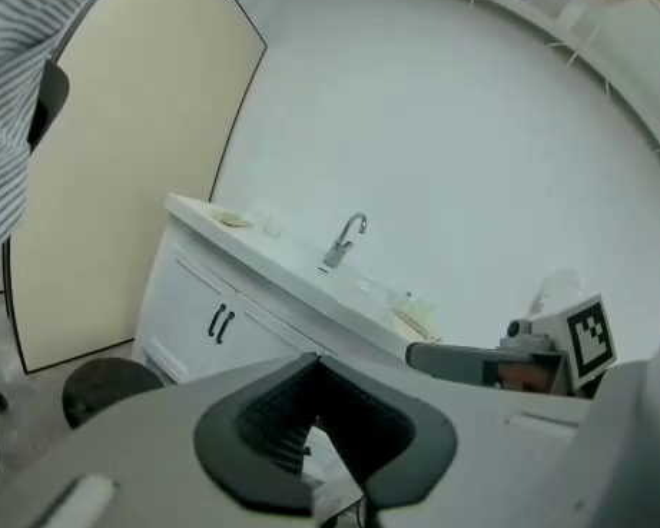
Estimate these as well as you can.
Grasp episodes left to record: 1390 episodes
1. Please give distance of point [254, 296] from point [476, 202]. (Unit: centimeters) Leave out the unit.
98.8
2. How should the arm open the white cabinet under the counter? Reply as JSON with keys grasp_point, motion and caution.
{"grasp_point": "one of the dark door handles", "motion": "pull outward gently, following the door's swing", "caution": "keep clear of the countertop edge"}
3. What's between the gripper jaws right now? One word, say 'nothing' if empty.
Nothing
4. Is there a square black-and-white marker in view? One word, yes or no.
Yes
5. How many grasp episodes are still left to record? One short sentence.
There are 1390 episodes left to record.
